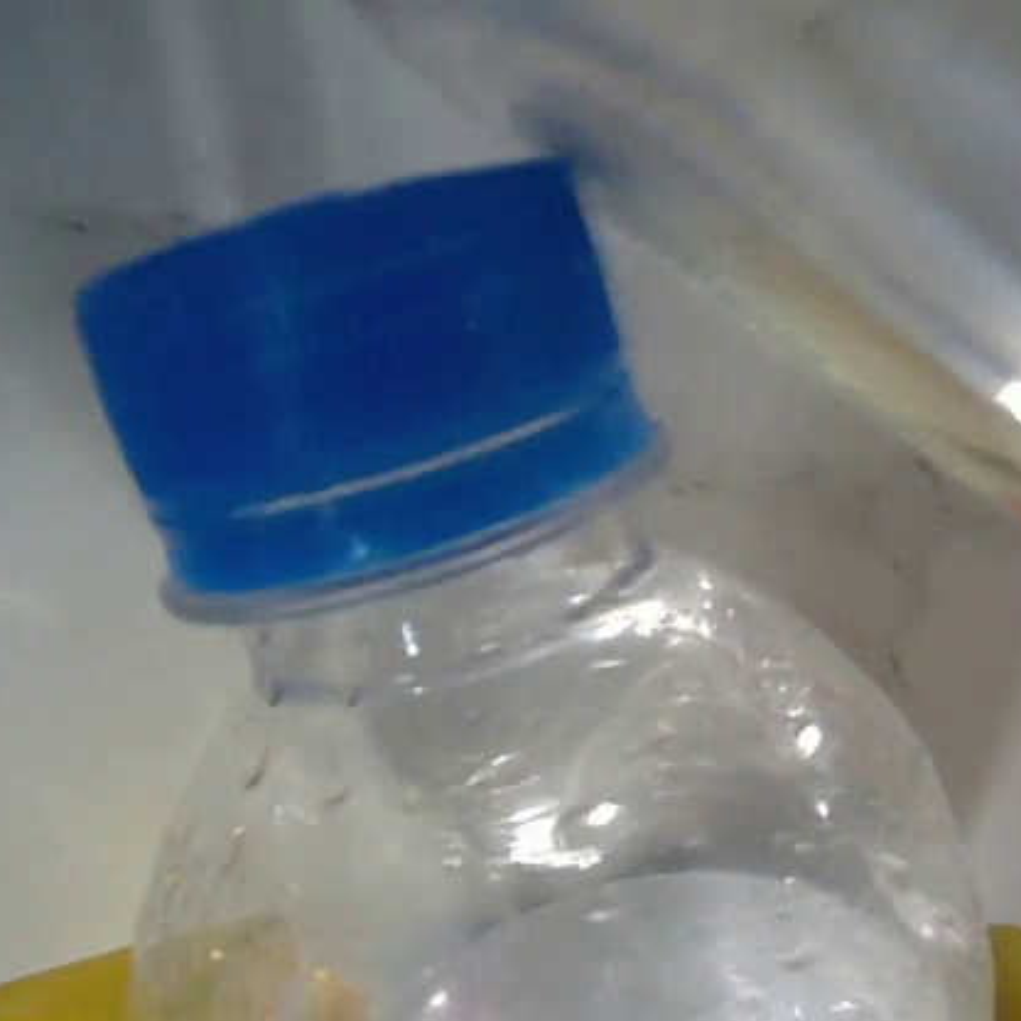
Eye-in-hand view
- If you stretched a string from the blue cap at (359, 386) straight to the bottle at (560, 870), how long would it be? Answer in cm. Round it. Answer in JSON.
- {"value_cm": 4}
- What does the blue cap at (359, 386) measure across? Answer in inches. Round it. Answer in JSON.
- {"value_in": 1}
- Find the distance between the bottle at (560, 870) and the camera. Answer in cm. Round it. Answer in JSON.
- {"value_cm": 7}
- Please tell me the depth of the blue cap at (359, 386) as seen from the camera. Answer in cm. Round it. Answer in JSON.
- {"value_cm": 7}
